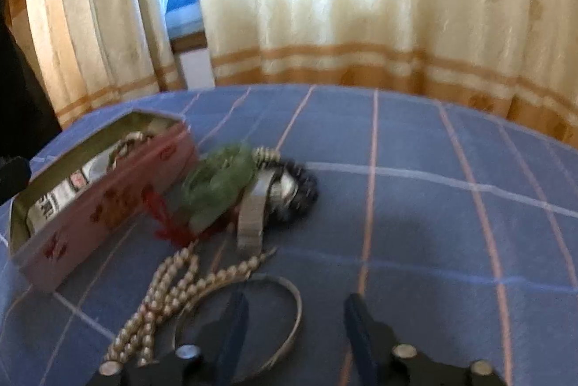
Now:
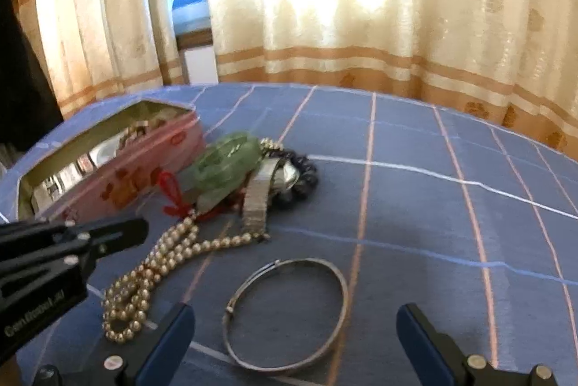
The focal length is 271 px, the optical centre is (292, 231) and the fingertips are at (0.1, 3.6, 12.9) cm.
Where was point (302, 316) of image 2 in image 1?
[304, 351]
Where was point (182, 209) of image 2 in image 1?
[173, 233]
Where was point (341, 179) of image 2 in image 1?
[343, 190]
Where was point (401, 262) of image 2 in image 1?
[410, 284]
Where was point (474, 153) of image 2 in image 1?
[484, 153]
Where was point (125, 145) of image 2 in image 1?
[115, 161]
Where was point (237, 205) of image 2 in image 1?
[231, 225]
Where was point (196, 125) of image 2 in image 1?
[187, 137]
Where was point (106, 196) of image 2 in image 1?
[97, 217]
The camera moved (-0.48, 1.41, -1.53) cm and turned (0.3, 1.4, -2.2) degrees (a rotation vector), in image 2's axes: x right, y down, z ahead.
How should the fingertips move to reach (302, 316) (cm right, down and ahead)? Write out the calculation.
Same point in image 1: (304, 351)
Lens distortion: too large to triangulate
Depth by eye ≈ 13.6 cm
Right of the camera = (x − centre x) × depth ÷ focal length = (302 − 292) × 13.6 ÷ 271 = 0.5 cm
Down from the camera = (y − centre y) × depth ÷ focal length = (316 − 231) × 13.6 ÷ 271 = 4.3 cm
Offset = (right, down, depth) − fingertips = (0.5, 4.3, 13.6) − (0.1, 3.6, 12.9) = (0.4, 0.7, 0.7) cm
Between the fingers? yes
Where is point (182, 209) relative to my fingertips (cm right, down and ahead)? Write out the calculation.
Same point in image 1: (173, 233)
Lens distortion: small
Without the rotation = (173, 233) rotated by (-0.3, -1.4, 2.2) degrees = (165, 230)
Disparity in y = 230 − 209 = 21 px
Pixels from centre = 230 − 231 = -1 px
Depth = (focal length × move down − pixels from centre × move ahead) ÷ disparity = (271 × 1.41 − (-1) × (-1.53)) ÷ 21 = (382.11 − 1.53) ÷ 21 = 380.58 ÷ 21 = 18.1 cm
Right of the camera ≈ -7.8 cm
Down from the camera ≈ -1.6 cm
Offset = (right, down, depth) − fingertips = (-7.8, -1.6, 18.1) − (0.1, 3.6, 12.9) = (-7.9, -5.2, 5.2) cm
Between the fingers? no
